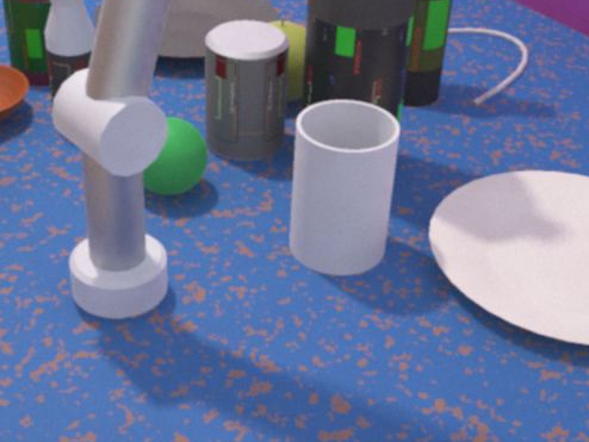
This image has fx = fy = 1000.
distance from the mug at pixel column 342, row 186 to the plate at pixel column 550, row 254	19.5 cm
depth of pixel column 97, row 35	64.1 cm
Distance (pixel column 519, row 8, pixel column 357, row 248)	58.3 cm
pixel column 540, row 223 z-depth	85.2 cm
pixel column 543, row 45 distance from pixel column 550, row 262	42.0 cm
distance camera to the mug at pixel column 342, row 186	73.9 cm
depth to the plate at pixel column 550, row 254	81.7 cm
point-to-point distance pixel column 540, row 223–pixel column 246, row 184	25.5 cm
